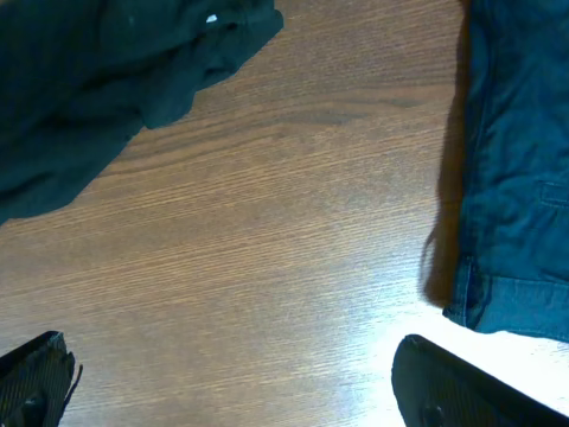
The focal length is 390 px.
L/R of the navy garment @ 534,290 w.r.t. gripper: Right.
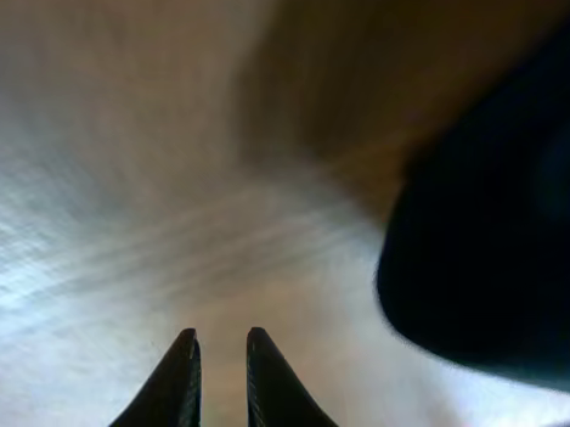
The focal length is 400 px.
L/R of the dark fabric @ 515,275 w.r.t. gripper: Right.
